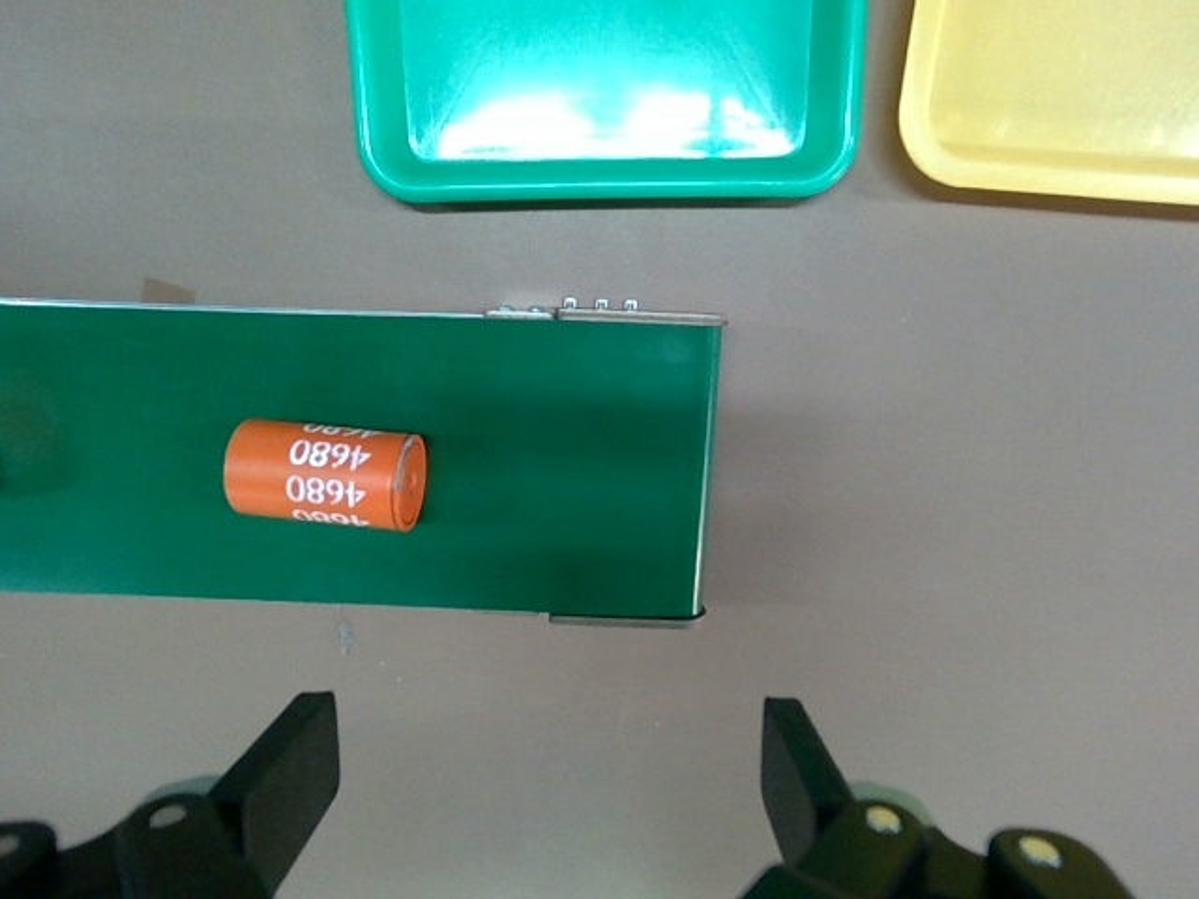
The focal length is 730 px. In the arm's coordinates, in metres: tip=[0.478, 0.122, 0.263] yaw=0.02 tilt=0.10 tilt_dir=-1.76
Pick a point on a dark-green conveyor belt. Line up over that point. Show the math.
Dark-green conveyor belt: pixel (527, 375)
Spot straight below the gripper: (586, 489)
Gap right in the picture ≈ -0.027 m
Gap up in the picture ≈ 0.057 m
Picture right, in the arm's axes = (cos(yaw), sin(yaw)) = (cos(0.02), sin(0.02)) = (1.000, 0.020)
Picture up, in the arm's axes = (-sin(yaw), cos(yaw)) = (-0.020, 1.000)
Move = gap right · picture right + gap up · picture up = -0.027 · (1.000, 0.020) + 0.057 · (-0.020, 1.000) = (-0.028, 0.056) m
New position = tip + move = (0.478, 0.122) + (-0.028, 0.056) = (0.450, 0.178) m
Distance to move = √((-0.028)² + 0.056²) = 0.063 m
Lined up before the move (within 0.02 m)? 0.063 ≥ 0.02, so no
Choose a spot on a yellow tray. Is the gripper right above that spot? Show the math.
Yellow tray: pixel (1048, 94)
Spot straight below the gripper: (586, 489)
Gap right in the picture ≈ 0.241 m
Gap up in the picture ≈ 0.194 m
Picture right, in the arm's axes = (cos(yaw), sin(yaw)) = (cos(0.02), sin(0.02)) = (1.000, 0.020)
Picture up, in the arm's axes = (-sin(yaw), cos(yaw)) = (-0.020, 1.000)
Move = gap right · picture right + gap up · picture up = 0.241 · (1.000, 0.020) + 0.194 · (-0.020, 1.000) = (0.237, 0.199) m
New position = tip + move = (0.478, 0.122) + (0.237, 0.199) = (0.715, 0.321) m
Distance to move = √(0.237² + 0.199²) = 0.309 m
Lined up (within 0.02 m)? 0.309 ≥ 0.02, so no
